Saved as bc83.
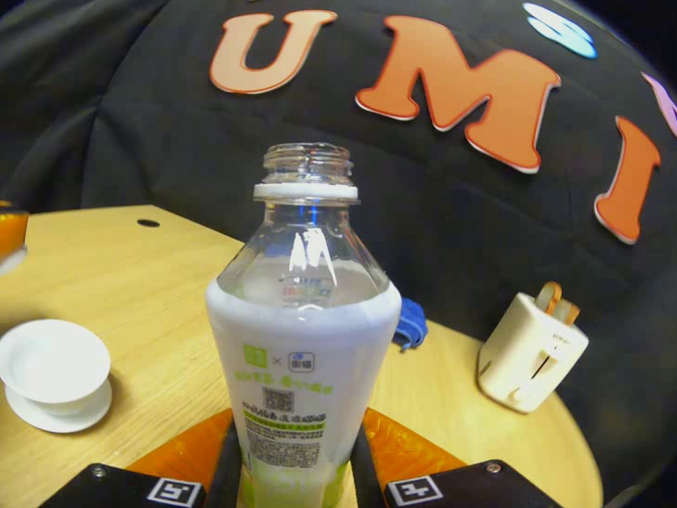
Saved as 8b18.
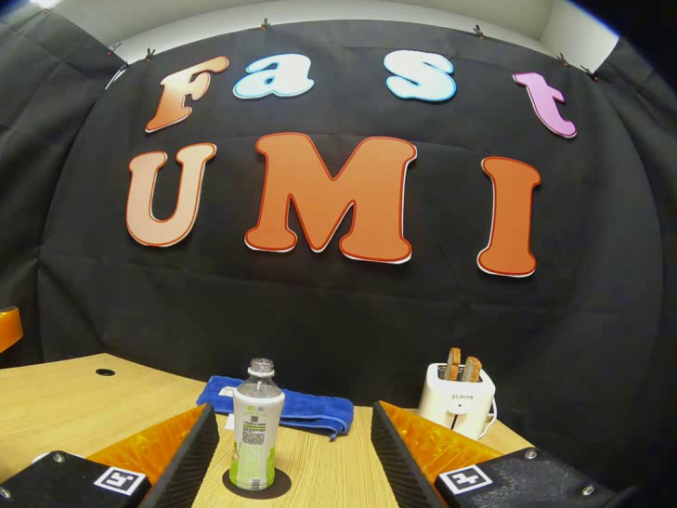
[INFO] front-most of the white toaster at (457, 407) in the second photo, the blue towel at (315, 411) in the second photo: The white toaster
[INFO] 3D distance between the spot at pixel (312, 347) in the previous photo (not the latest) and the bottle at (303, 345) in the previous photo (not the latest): 0.2 cm
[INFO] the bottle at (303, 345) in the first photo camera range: 6.7 cm
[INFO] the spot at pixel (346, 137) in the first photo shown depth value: 49.2 cm
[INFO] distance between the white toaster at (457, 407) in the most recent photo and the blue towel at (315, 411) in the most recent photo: 28.0 cm
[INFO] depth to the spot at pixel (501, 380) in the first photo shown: 38.2 cm
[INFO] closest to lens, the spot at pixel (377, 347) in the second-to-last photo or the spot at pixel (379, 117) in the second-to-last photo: The spot at pixel (377, 347) in the second-to-last photo
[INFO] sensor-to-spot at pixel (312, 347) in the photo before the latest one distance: 6.8 cm
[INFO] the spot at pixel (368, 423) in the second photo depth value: 54.5 cm
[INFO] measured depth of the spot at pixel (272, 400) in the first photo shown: 7.3 cm
